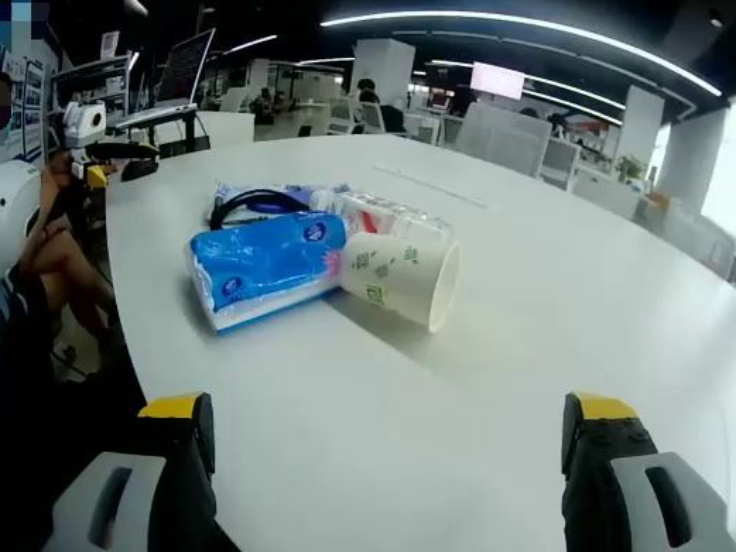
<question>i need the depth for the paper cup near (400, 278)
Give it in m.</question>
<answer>0.210</answer>
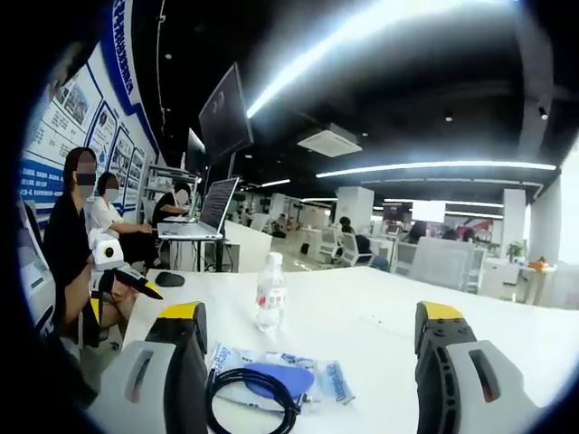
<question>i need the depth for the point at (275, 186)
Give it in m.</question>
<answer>5.575</answer>
